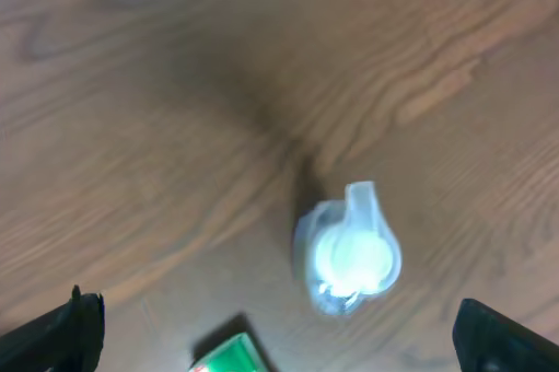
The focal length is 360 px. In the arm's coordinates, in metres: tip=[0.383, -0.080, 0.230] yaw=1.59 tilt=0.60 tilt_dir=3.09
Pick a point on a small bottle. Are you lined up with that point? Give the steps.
Small bottle: pixel (347, 264)
Where the gripper would land, going straight down: (264, 277)
Offset right in the image ≈ 0.039 m
Offset up in the image ≈ 0.015 m
Image right, in the arm's axes = (cos(yaw), sin(yaw)) = (cos(1.59), sin(1.59)) = (-0.019, 1.000)
Image up, in the arm's axes = (-sin(yaw), cos(yaw)) = (-1.000, -0.019)
Move = offset right × image right + offset up × image up = 0.039 × (-0.019, 1.000) + 0.015 × (-1.000, -0.019) = (-0.016, 0.039) m
New position = tip + move = (0.383, -0.080) + (-0.016, 0.039) = (0.367, -0.041) m
Distance to move = √((-0.016)² + 0.039²) = 0.042 m
Lined up (within 0.02 m)? 0.042 ≥ 0.02, so no
